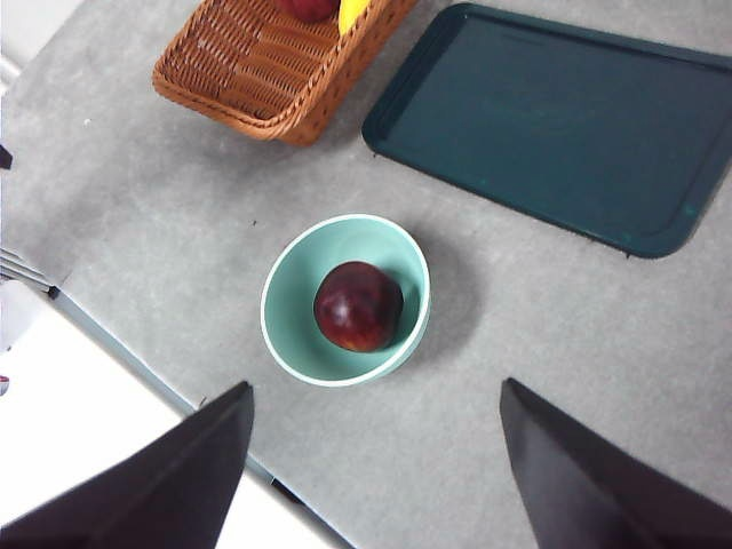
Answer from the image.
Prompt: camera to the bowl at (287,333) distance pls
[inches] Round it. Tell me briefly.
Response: Along the camera's viewing axis, the bowl at (287,333) is 14 inches out.

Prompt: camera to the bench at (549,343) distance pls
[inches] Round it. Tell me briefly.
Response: Along the camera's viewing axis, the bench at (549,343) is 13 inches out.

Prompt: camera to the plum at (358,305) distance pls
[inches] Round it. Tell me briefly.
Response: Along the camera's viewing axis, the plum at (358,305) is 13 inches out.

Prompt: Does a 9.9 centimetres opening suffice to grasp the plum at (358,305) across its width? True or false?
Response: True.

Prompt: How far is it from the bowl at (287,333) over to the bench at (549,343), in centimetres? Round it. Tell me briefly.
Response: distance from the bowl at (287,333) to the bench at (549,343) is roughly 18 centimetres

